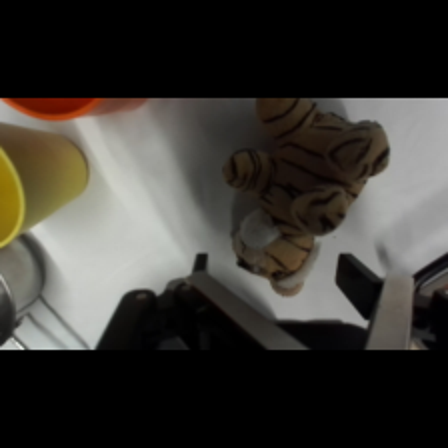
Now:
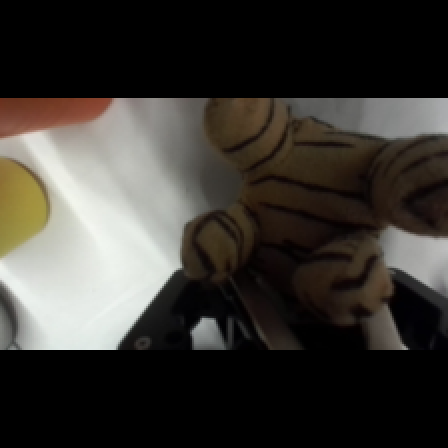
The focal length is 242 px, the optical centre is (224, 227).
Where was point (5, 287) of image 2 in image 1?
[39, 245]
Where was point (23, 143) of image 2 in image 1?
[74, 124]
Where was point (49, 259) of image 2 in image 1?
[82, 221]
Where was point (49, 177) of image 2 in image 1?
[92, 153]
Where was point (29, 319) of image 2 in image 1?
[56, 273]
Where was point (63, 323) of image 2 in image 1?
[86, 277]
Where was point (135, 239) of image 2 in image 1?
[156, 207]
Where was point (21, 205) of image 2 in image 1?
[74, 172]
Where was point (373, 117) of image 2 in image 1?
hidden
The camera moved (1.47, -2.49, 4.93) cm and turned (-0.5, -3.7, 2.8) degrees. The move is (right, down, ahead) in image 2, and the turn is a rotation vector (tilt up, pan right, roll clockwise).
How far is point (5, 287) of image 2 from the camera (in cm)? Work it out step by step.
Same point in image 1: (39, 245)
Lens distortion: small
Corrected for the turn = (39, 245) rotated by (0.5, 3.7, -2.8) degrees = (64, 250)
Parallax in x = 64 - 5 = 59 px
Pixels from centre = 64 - 224 = -160 px
Depth = (focal length * move right - pixels from centre * move ahead) / parallax = (242 * 1.47 - (-160) * 4.93) / 59 = (355.74 - (-788.8)) / 59 = 1144.54 / 59 = 19.4 cm
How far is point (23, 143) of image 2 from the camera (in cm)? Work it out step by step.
Same point in image 1: (74, 124)
Lens distortion: small
Corrected for the turn = (74, 124) rotated by (0.5, 3.7, -2.8) degrees = (90, 132)
Parallax in x = 90 - 23 = 67 px
Pixels from centre = 90 - 224 = -134 px
Depth = (focal length * move right - pixels from centre * move ahead) / parallax = (242 * 1.47 - (-134) * 4.93) / 67 = (355.74 - (-660.62)) / 67 = 1016.36 / 67 = 15.2 cm
